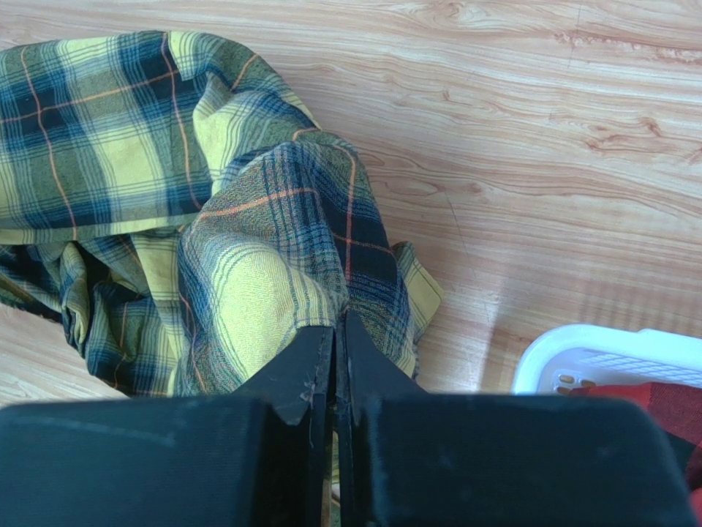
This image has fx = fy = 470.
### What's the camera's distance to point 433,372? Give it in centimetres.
about 39.7cm

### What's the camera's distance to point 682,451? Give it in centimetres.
about 31.4cm

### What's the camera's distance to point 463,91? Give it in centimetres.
about 40.1cm

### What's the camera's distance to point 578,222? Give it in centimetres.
about 37.9cm

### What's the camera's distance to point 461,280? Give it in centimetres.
about 39.6cm

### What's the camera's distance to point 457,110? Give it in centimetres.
about 40.2cm

